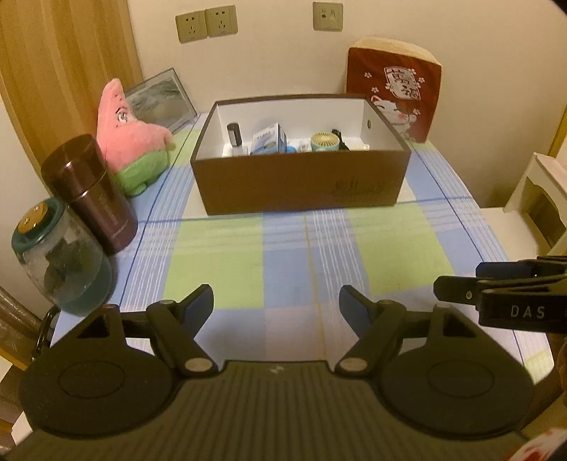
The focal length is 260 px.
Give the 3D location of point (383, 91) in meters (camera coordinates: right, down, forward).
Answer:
(0.259, -0.324, 0.548)

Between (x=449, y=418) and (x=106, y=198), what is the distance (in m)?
0.45

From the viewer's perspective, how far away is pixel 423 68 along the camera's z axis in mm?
457

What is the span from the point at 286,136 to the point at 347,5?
1.512 feet

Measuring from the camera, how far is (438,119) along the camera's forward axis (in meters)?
0.80

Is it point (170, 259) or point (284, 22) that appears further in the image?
point (284, 22)

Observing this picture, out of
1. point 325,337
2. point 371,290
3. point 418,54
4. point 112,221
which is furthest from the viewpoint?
point 418,54

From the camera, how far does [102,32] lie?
0.40 metres

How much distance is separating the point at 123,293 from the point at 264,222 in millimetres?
263

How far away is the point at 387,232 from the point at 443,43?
73.2 centimetres

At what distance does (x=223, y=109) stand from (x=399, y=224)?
0.44 meters

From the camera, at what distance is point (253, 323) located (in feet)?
1.06

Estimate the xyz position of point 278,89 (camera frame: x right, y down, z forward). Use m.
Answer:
(0.004, -0.415, 0.735)

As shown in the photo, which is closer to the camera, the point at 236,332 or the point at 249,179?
the point at 236,332

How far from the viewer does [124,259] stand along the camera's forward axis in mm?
403

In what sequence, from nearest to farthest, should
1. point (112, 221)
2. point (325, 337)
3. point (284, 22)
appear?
point (325, 337) < point (112, 221) < point (284, 22)

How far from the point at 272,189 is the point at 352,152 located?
13.8 centimetres

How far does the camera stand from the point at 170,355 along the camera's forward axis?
0.207 ft

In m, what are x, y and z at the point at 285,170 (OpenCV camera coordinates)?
(0.012, -0.081, 0.389)

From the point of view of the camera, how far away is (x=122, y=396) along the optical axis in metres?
0.04

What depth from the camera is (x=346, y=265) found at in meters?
0.38

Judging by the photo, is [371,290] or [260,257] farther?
[260,257]

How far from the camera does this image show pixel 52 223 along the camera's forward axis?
0.24 meters
